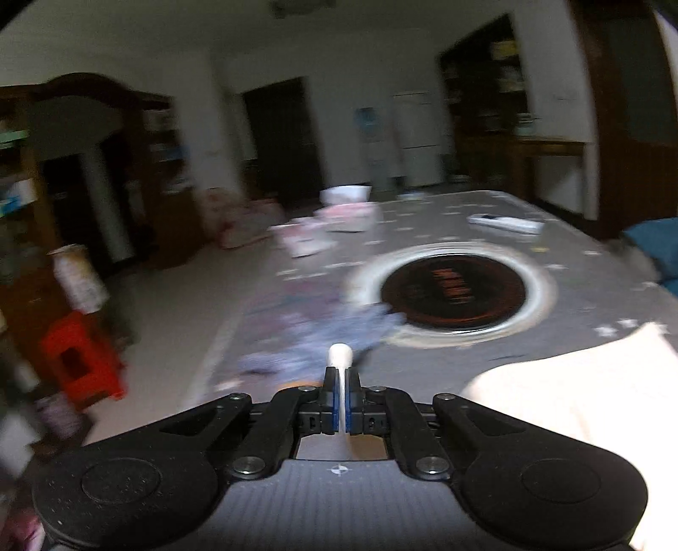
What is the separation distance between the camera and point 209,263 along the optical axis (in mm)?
3161

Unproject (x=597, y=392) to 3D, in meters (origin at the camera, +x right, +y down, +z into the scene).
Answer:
(0.233, 0.086, 0.205)

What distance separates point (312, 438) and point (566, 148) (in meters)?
2.517

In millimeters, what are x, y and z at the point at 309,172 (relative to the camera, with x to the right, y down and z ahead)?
(-481, -1913, 4518)

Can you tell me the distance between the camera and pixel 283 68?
372.6 cm

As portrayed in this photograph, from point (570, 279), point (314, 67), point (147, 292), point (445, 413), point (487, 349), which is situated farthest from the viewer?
point (314, 67)

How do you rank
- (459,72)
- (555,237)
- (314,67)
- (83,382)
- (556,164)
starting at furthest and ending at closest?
(314,67), (459,72), (556,164), (83,382), (555,237)

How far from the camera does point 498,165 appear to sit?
3.114 meters

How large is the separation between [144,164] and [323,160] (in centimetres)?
261.0

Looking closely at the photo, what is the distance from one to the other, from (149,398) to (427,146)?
4.439 m

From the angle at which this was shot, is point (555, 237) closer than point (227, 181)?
Yes

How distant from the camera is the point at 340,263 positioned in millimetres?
598

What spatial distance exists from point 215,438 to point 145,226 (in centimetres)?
418.2

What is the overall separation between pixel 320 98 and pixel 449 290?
465.3cm

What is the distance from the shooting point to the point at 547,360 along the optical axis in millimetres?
259

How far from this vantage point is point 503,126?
2.902m

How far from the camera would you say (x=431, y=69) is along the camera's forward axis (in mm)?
3770

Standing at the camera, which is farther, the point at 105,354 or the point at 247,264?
the point at 247,264

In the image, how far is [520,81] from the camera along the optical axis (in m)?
2.228

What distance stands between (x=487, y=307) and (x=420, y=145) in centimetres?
437.7

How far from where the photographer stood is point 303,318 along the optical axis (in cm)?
44.9

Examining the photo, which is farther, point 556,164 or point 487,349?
point 556,164

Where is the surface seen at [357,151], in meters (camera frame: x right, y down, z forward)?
(0.247, -2.224, 4.405)
